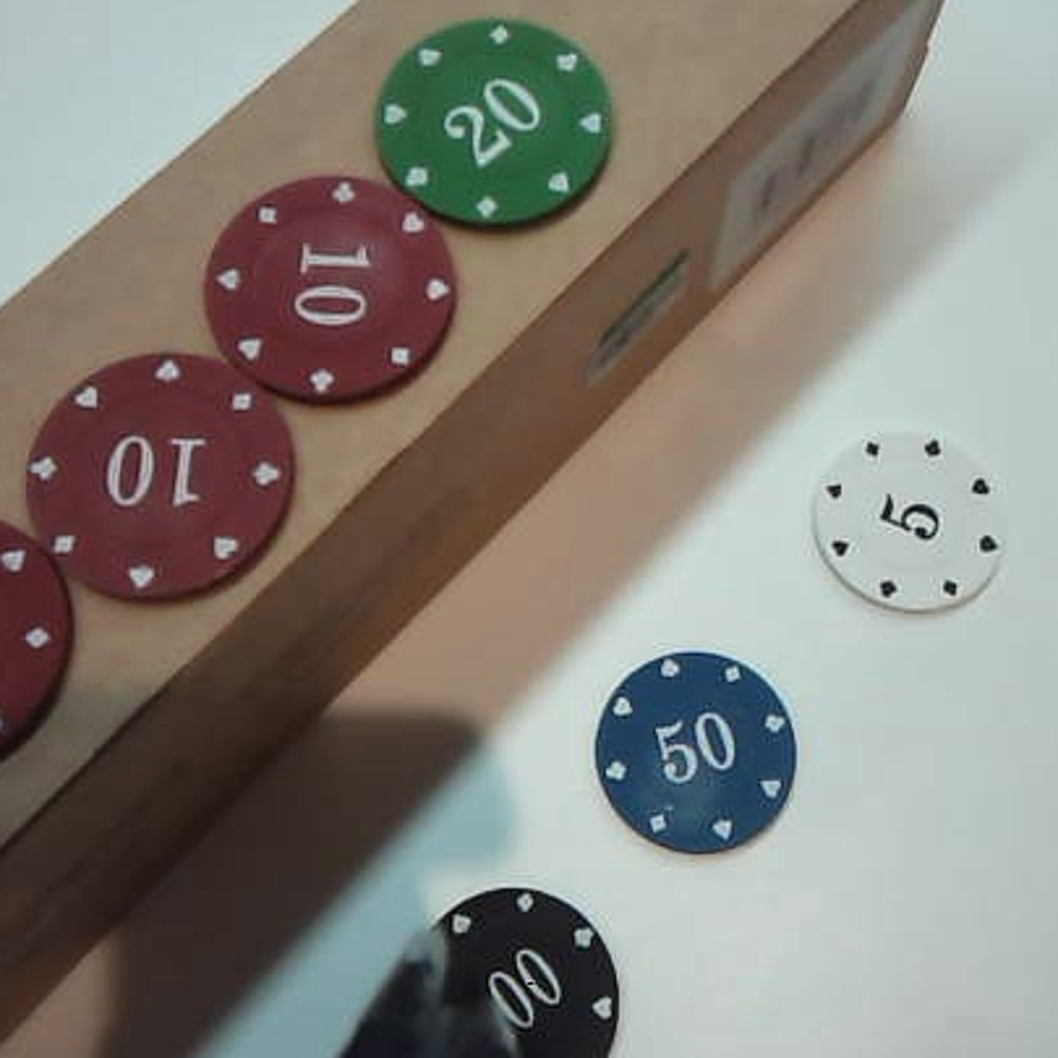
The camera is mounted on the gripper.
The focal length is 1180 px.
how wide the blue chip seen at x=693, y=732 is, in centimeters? about 3.8 centimeters
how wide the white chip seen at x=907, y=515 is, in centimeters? about 3.8 centimeters
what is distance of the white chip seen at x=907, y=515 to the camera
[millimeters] about 244 millimeters
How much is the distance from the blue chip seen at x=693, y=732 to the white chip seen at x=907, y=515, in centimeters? about 6.4 centimeters
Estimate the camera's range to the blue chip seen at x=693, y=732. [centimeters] about 23.0 centimeters
